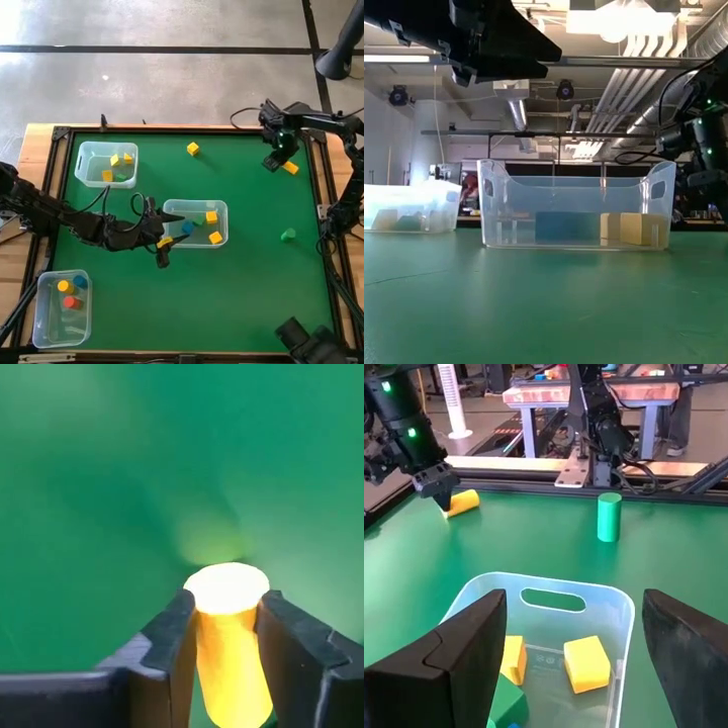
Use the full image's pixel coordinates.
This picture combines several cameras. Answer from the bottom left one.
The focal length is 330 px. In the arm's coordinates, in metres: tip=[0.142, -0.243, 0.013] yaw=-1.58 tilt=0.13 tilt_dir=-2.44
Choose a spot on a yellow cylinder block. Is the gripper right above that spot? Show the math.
Yellow cylinder block: at (224, 637)
Spot straight below the gripper: (231, 602)
Offset right in the picture ≈ -0.003 m
Offset up in the picture ≈ -0.008 m
Picture right, in the arm's axes = (cos(yaw), sin(yaw)) = (cos(-1.58), sin(-1.58)) = (-0.009, -1.000)
Picture up, in the arm's axes = (-sin(yaw), cos(yaw)) = (1.000, -0.009)
Move = offset right · picture right + offset up · picture up = -0.003 · (-0.009, -1.000) + (-0.008) · (1.000, -0.009) = (-0.008, 0.003) m
Goal = tip + move = (0.142, -0.243) + (-0.008, 0.003) = (0.134, -0.240) m
Length of the move = √((-0.008)² + 0.003²) = 0.009 m
Lined up (within 0.02 m)? 0.009 < 0.02, so yes
